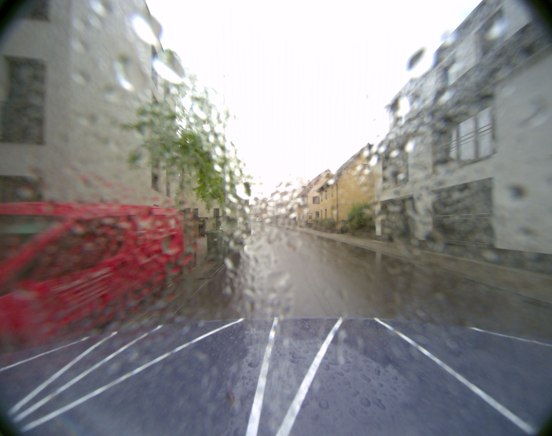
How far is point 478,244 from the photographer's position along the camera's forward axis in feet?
21.6

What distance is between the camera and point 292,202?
5128cm

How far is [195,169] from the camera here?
548 centimetres

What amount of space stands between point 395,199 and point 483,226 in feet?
15.5

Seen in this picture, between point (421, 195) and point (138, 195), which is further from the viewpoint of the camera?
point (138, 195)

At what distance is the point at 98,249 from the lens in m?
2.76

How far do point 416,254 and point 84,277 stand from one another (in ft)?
34.9

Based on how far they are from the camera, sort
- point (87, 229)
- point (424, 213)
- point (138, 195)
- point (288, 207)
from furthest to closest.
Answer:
point (288, 207) → point (138, 195) → point (424, 213) → point (87, 229)

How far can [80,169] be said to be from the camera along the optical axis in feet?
19.5

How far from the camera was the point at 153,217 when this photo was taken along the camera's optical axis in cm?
370

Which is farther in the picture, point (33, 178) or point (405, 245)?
point (405, 245)

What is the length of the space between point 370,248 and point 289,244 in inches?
193

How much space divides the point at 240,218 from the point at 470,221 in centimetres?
2641

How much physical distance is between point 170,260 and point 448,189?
9738mm

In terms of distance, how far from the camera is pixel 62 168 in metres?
5.33

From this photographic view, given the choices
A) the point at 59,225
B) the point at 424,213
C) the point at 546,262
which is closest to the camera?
the point at 59,225

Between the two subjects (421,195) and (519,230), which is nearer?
(519,230)

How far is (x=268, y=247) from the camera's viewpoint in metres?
11.3

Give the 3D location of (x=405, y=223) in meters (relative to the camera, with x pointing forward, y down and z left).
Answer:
(10.83, 0.18, -7.17)

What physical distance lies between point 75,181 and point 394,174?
14.6 meters

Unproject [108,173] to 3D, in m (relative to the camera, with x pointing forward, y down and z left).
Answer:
(7.37, -1.76, 6.40)

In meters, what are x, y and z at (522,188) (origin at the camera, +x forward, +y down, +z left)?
(5.27, -0.85, -6.68)

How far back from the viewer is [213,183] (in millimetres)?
6159
